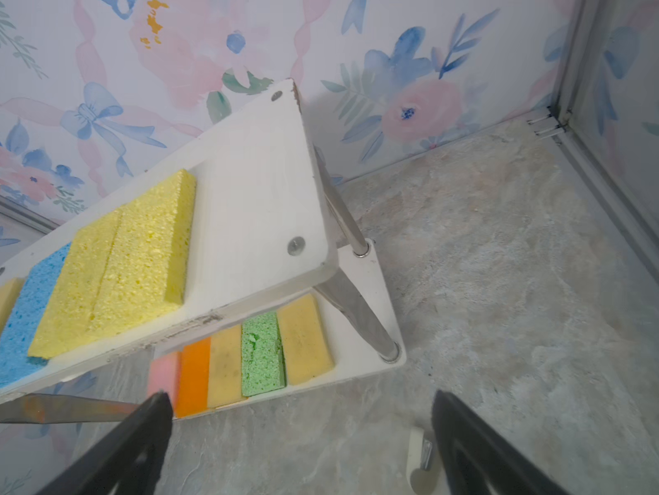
The side offset from the fingertips to the mustard yellow sponge seen at (142, 291) works out to 11.3 centimetres left.
The side offset from the fingertips to the blue sponge seen at (9, 367) works out to 25.5 centimetres left.
Looking through the camera, the mustard yellow sponge seen at (142, 291) is about 19.1 centimetres away.
